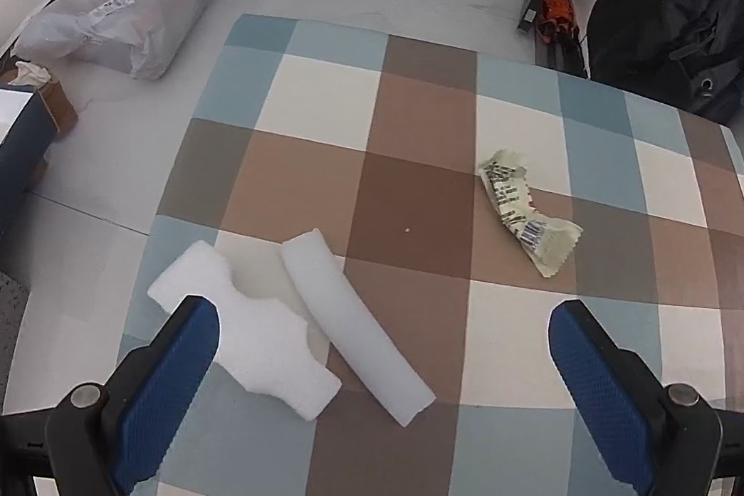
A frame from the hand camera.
To swap the places of the rolled strip and the crumpled wrapper, which way in the image must the rolled strip move, left or right? right
If someone blew on the crumpled wrapper from the side facing the middle of the photo, which way would it drift in the image, left or right? right
If you spun the picture half a turn, which of the crumpled wrapper or the rolled strip would sit lower in the frame? the crumpled wrapper
